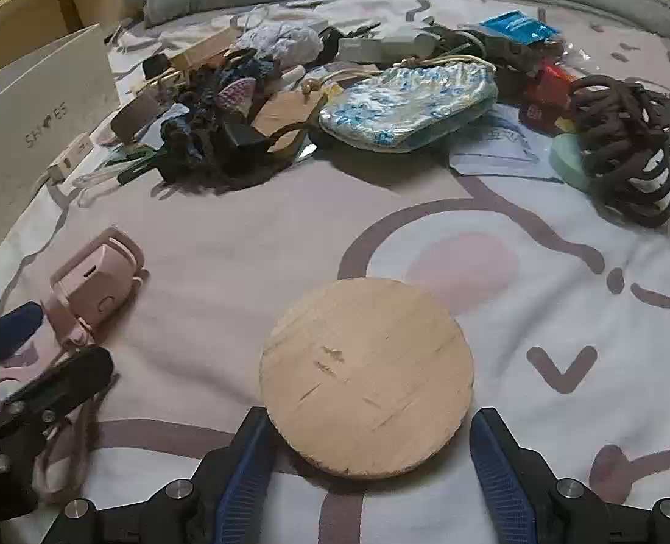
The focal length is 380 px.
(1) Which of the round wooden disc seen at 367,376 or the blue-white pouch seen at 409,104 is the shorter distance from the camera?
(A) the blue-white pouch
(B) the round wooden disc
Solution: (B)
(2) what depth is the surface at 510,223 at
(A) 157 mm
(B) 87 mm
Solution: (A)
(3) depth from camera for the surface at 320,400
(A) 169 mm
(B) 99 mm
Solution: (B)
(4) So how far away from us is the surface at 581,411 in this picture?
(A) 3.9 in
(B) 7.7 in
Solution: (A)
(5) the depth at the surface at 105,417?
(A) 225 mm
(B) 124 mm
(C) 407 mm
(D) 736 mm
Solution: (B)
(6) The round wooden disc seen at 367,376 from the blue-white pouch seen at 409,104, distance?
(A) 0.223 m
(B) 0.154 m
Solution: (B)
